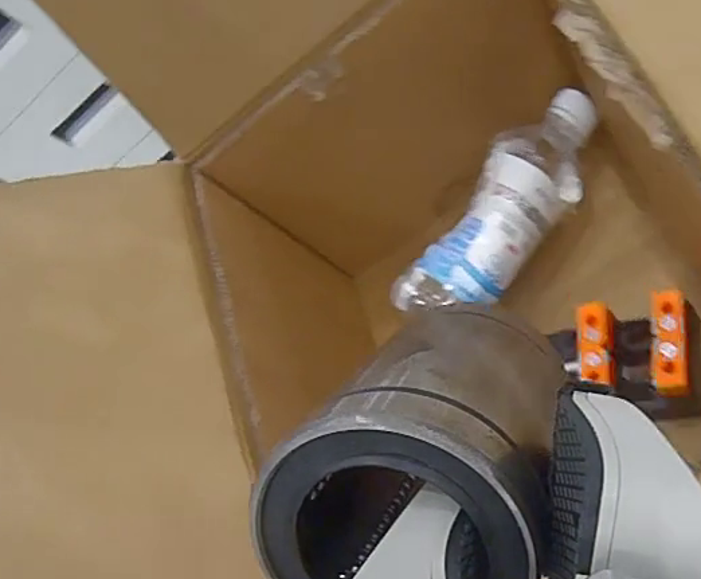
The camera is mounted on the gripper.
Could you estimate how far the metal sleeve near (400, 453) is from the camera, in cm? 10.8cm
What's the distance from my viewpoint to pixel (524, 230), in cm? 39.4cm
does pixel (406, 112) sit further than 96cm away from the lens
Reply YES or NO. NO
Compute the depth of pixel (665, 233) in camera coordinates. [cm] 38.8cm
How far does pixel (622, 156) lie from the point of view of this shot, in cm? 42.3cm
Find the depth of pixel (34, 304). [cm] 36.8cm
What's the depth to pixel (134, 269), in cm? 37.9cm
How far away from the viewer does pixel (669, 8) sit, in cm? 25.7cm
